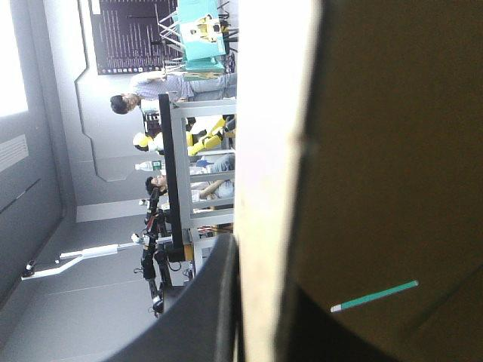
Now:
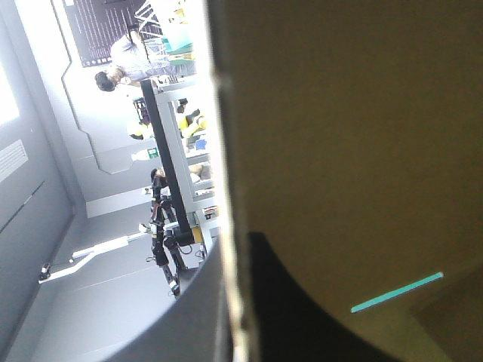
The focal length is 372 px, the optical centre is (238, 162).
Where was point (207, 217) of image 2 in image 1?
[200, 236]
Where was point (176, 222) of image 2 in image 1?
[169, 237]
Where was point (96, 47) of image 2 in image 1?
[115, 57]
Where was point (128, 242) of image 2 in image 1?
[118, 250]
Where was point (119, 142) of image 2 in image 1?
[122, 150]
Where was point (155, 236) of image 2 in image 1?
[146, 248]
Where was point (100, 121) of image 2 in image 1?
[106, 127]
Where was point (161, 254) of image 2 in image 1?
[149, 267]
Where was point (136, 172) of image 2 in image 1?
[134, 182]
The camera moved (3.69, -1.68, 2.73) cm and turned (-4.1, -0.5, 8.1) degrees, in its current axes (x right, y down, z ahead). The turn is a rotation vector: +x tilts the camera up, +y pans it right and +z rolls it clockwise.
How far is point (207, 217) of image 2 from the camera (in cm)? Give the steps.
In image 1: (200, 236)
Lens distortion: small
Corrected for the turn = (200, 236) rotated by (4.1, 0.5, -8.1) degrees = (213, 213)
Shift in x = 213 - 207 = 6 px, too small to triangulate
Depth by eye ≈ 212.7 cm
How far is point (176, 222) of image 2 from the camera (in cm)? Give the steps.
In image 1: (169, 237)
Lens distortion: small
Corrected for the turn = (169, 237) rotated by (4.1, 0.5, -8.1) degrees = (182, 218)
Shift in x = 182 - 176 = 6 px, too small to triangulate
Depth by eye ≈ 210.8 cm
